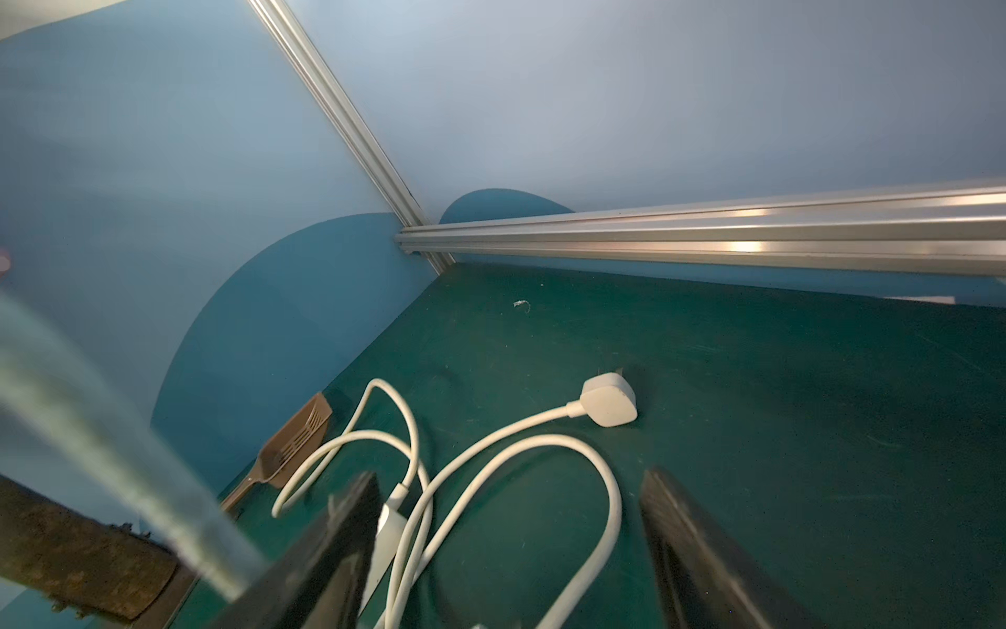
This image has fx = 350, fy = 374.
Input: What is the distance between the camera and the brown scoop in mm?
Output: 468 mm.
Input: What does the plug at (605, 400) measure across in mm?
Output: 37 mm.
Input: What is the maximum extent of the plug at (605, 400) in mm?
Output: 54 mm.
